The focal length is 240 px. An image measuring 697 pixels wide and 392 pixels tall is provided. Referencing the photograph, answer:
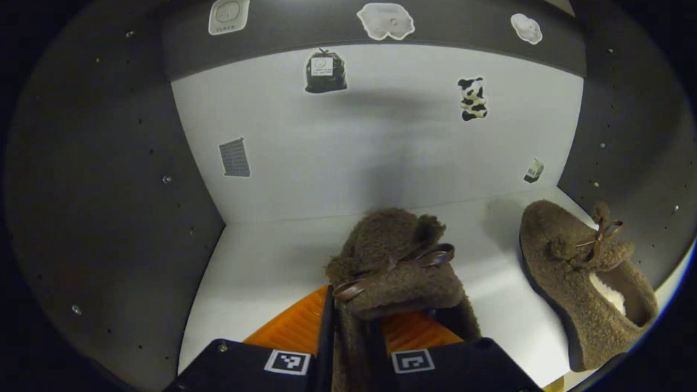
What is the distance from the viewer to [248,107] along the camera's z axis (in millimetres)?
182

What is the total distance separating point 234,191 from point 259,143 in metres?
0.073

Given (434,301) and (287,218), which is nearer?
(434,301)

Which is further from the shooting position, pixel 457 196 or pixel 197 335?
pixel 457 196

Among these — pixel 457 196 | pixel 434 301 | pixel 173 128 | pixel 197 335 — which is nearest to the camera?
pixel 434 301

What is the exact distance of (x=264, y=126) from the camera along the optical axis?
0.636 ft

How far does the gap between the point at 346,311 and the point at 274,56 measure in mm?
212

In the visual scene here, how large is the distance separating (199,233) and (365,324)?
0.203m

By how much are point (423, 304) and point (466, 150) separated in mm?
185

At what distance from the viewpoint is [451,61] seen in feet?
0.527

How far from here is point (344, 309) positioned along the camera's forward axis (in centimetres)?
11.4

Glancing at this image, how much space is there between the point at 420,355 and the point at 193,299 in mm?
217

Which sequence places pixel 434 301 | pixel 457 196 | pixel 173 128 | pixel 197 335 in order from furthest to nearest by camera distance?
1. pixel 457 196
2. pixel 173 128
3. pixel 197 335
4. pixel 434 301

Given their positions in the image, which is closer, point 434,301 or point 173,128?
point 434,301

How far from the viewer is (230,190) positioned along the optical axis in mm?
236

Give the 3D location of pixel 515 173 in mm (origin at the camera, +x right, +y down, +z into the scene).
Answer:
(205, -31, 238)

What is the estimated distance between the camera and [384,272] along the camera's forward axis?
11.2cm

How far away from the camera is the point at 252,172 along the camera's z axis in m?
0.223

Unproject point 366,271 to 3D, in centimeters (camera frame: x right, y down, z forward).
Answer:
(1.0, 4.6, 12.1)

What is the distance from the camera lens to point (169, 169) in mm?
173

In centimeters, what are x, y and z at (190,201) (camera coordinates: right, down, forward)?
(-16.2, 0.7, 20.6)

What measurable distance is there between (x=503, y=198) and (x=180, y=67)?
0.401m

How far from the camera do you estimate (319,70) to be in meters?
0.167
